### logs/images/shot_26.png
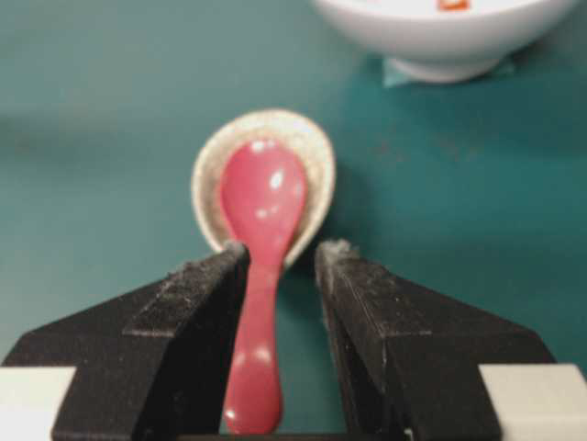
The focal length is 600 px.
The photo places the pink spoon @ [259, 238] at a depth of 240 millimeters.
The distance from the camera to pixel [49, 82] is 388 millimeters.
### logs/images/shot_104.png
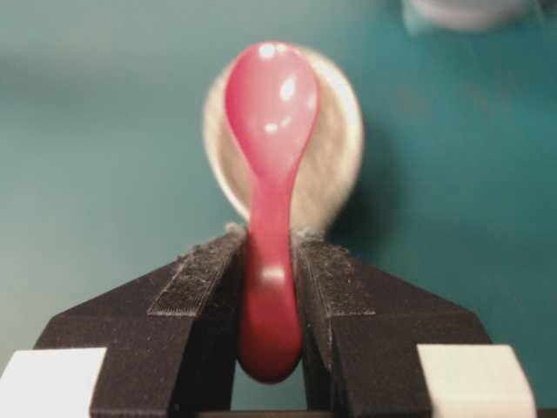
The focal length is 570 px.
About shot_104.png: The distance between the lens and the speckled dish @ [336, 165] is 219 millimeters.
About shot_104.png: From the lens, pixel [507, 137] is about 247 millimeters away.
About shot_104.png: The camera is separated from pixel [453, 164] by 243 millimeters.
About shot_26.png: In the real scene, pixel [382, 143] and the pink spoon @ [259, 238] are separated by 95 millimeters, point to point.
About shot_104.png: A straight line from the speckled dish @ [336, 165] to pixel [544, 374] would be 103 millimeters long.
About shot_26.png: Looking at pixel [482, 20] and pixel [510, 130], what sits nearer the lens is pixel [482, 20].
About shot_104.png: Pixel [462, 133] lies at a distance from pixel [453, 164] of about 18 millimeters.
